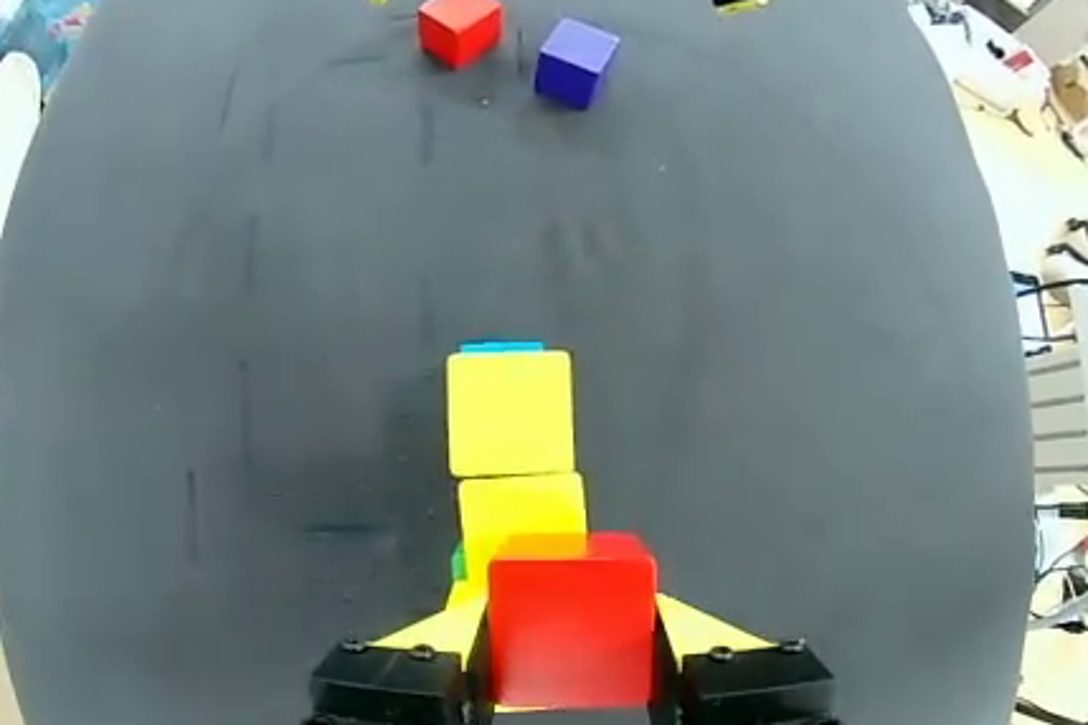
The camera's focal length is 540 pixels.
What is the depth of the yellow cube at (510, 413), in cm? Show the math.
True span ≈ 3.0 cm
Opposite edges: (450, 415), (572, 411)
Span in the image = √((572 − 450)² + (415 − 411)²) = 122 px
Distance from the camera = focal length × true span ÷ span in the image = 540 × 3.0 ÷ 122 = 13.3 cm
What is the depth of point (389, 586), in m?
0.205
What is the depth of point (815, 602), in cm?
23.2
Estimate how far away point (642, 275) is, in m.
0.236
